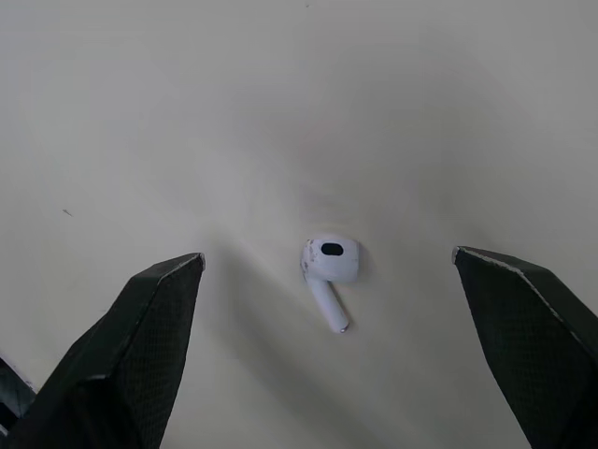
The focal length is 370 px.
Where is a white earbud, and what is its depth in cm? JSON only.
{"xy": [331, 256], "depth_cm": 11.9}
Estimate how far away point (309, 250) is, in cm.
12.0
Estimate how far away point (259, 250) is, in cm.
12.2
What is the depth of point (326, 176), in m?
0.119
